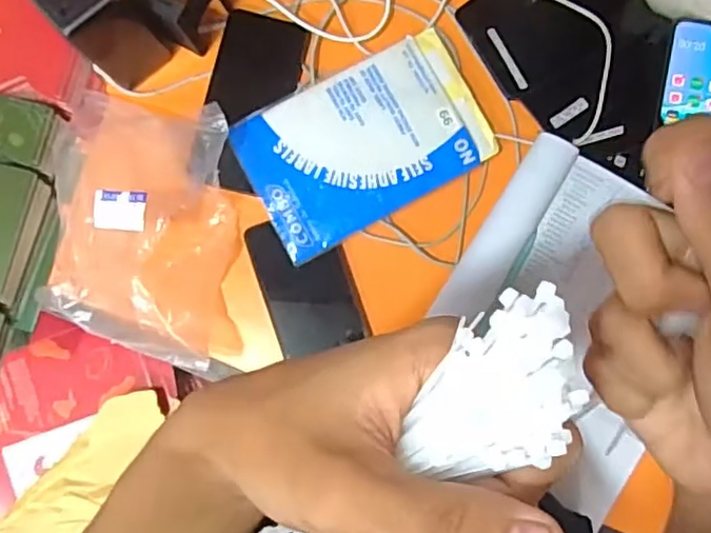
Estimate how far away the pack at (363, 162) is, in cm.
61.5
